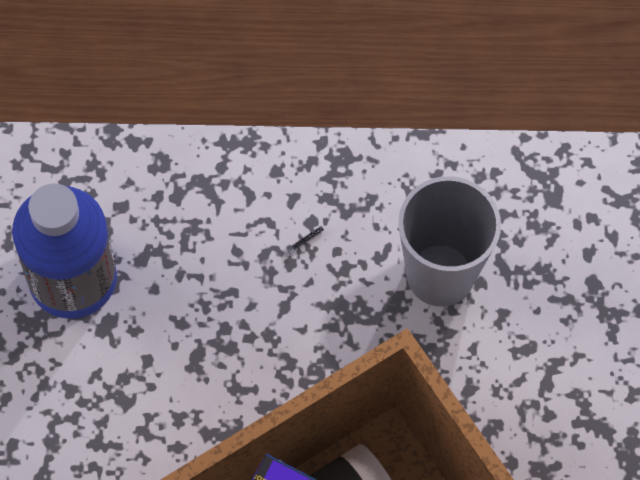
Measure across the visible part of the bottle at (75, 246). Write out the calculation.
Real size ~ 5.9 cm
Edge pixels: (21, 265), (108, 236)
Size in the image = sqrt((108 - 21)**2 + (265 - 236)**2) = 92 px
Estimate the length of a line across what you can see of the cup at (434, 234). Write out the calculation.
Real size ~ 6.2 cm
Edge pixels: (399, 214), (485, 262)
Size in the image = sqrt((485 - 399)**2 + (262 - 214)**2) = 98 px
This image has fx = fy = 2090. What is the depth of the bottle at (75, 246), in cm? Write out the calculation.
Distance from the camera = focal length * real size / size in the image = 2090 * 5.9 / 92 = 134.0 cm
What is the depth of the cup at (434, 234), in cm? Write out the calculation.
Distance from the camera = focal length * real size / size in the image = 2090 * 6.2 / 98 = 132.2 cm
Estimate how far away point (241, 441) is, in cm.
124.1
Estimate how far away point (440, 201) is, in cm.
136.2
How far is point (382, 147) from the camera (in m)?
1.446
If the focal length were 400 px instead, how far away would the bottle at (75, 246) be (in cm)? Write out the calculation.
Distance from the camera = focal length * real size / size in the image = 400 * 5.9 / 92 = 25.7 cm
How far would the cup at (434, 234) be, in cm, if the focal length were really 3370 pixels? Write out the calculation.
Distance from the camera = focal length * real size / size in the image = 3370 * 6.2 / 98 = 213.2 cm
